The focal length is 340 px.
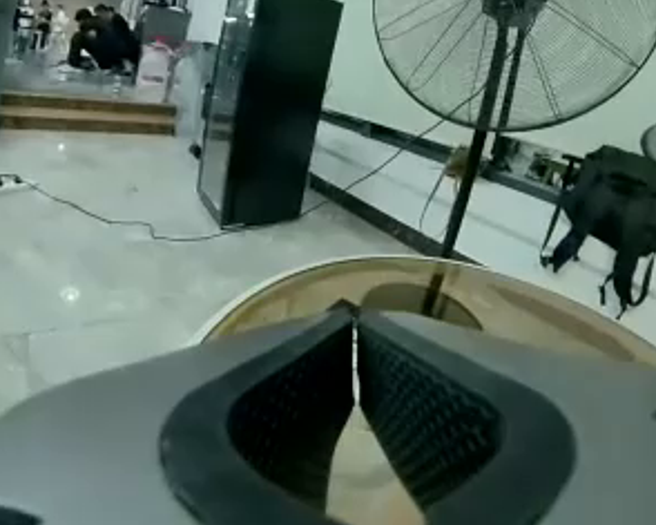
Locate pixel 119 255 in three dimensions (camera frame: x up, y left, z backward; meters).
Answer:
(-0.014, 0.765, -1.183)

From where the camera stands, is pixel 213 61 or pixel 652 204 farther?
pixel 213 61

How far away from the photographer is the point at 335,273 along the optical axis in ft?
1.641

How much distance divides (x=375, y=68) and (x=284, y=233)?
48.14 inches

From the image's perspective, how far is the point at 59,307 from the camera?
0.899 m

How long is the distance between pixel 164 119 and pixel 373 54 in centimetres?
203.4

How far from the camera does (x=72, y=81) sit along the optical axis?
9.023 feet

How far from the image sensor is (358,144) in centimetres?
196.3

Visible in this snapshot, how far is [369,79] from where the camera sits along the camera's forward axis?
1.932 metres

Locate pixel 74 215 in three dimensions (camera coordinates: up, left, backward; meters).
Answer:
(0.130, 1.095, -1.300)

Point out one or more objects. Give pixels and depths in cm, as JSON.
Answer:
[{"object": "black cabinet", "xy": [262, 99], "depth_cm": 126.5}]

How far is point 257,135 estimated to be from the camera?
1.349 m

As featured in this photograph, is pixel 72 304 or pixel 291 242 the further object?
pixel 291 242

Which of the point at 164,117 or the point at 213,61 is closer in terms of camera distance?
the point at 213,61

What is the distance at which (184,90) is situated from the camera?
2.592 meters

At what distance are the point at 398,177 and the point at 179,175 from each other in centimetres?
133.5

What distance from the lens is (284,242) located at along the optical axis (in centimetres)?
156.2

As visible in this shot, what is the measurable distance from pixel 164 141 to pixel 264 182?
159.0cm
